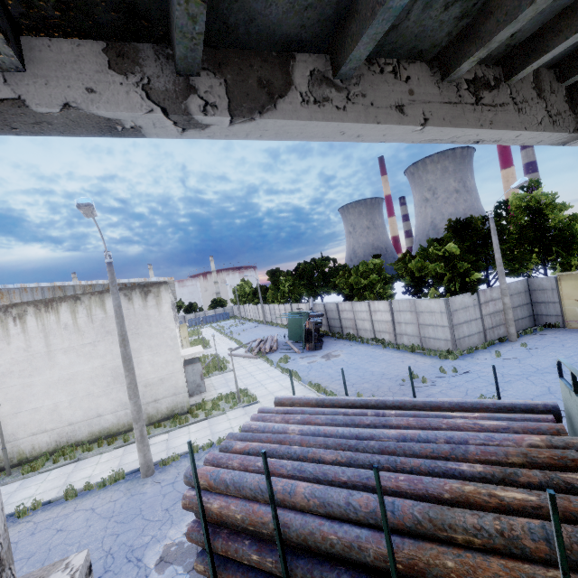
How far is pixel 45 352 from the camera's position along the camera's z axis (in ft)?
48.9

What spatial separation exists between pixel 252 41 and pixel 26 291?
60.1ft

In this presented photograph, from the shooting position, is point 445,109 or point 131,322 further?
point 131,322

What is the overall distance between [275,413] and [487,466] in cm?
418

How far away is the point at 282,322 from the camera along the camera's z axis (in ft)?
167

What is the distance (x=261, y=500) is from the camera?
165 inches

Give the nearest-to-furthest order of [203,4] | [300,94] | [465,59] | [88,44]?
[203,4] < [88,44] < [300,94] < [465,59]

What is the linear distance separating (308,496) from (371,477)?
2.89ft

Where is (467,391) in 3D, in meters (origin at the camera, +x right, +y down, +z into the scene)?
(8.41, 4.83, 13.62)

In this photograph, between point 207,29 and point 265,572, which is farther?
point 265,572

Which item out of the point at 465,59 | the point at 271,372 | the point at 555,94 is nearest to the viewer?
the point at 465,59

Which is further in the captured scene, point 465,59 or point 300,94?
point 465,59

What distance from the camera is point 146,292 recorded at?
659 inches

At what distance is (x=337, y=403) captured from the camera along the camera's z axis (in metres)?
6.48

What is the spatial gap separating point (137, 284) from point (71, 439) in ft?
28.5

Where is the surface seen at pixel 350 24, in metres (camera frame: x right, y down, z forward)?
(0.46, -1.95, 2.13)

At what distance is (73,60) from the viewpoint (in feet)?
5.78

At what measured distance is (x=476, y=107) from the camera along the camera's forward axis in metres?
3.05

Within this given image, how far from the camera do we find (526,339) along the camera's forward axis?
19.6 meters

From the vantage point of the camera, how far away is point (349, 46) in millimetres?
2188

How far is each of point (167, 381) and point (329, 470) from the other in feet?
49.5

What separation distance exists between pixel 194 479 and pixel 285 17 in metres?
5.64

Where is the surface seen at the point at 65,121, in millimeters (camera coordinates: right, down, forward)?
(-1415, -1061, 1830)
